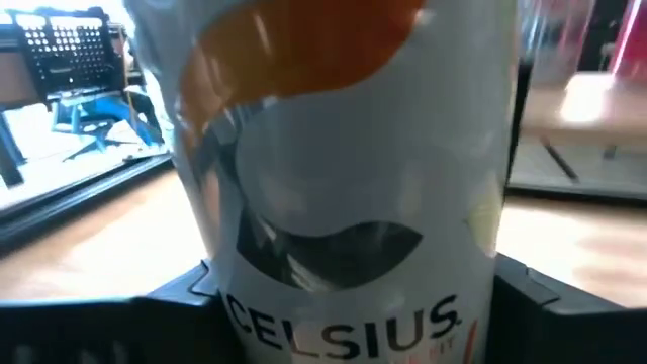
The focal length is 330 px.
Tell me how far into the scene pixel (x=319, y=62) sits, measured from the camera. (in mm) about 43 mm
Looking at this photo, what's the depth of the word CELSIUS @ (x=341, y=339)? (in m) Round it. about 0.06 m
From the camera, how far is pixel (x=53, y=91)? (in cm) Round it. about 175 cm
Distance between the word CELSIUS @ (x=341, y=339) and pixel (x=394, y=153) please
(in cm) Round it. about 3 cm
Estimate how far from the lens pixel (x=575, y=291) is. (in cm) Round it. about 7 cm
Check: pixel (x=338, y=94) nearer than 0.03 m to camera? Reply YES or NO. NO
